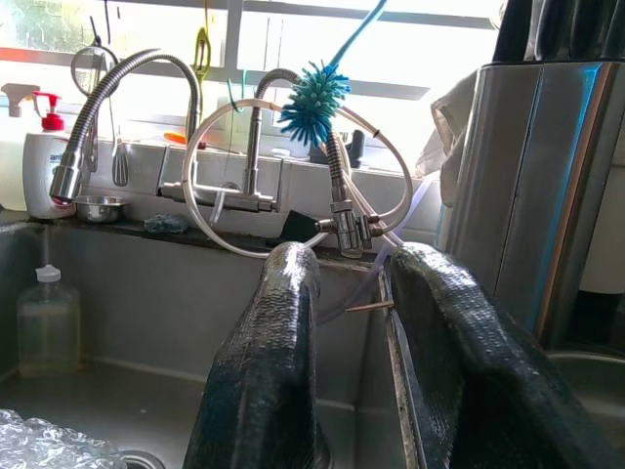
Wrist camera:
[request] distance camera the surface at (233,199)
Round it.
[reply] Around 58 centimeters.
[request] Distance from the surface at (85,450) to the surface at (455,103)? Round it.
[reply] Around 46 centimeters.
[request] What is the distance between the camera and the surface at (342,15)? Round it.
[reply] Around 58 centimeters.
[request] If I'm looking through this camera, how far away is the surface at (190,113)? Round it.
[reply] Around 58 centimeters.
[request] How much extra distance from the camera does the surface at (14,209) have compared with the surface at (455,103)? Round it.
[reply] Around 19 centimeters.
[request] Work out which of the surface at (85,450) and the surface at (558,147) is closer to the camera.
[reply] The surface at (85,450).
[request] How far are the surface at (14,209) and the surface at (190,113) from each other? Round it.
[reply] Around 34 centimeters.
